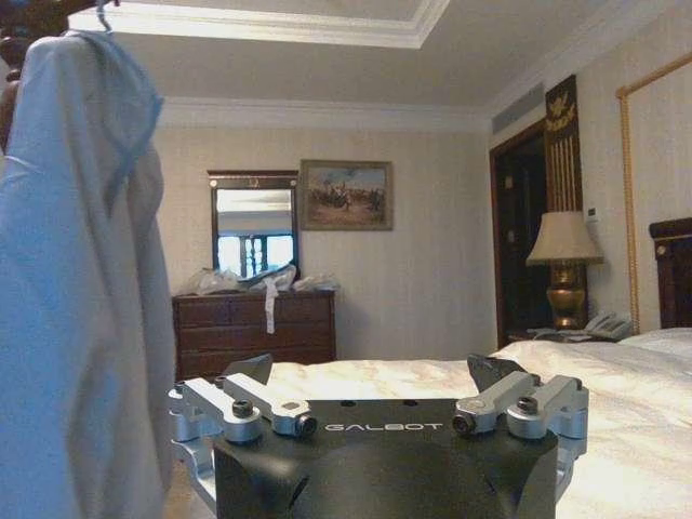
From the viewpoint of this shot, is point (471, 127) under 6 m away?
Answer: Yep
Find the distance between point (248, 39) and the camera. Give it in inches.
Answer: 106.2 in
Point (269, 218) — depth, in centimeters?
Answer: 363.1 cm
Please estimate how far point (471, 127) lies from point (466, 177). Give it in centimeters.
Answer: 49.3 cm
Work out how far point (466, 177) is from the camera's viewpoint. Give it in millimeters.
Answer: 3997 mm
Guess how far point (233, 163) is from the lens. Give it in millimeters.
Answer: 3635 mm
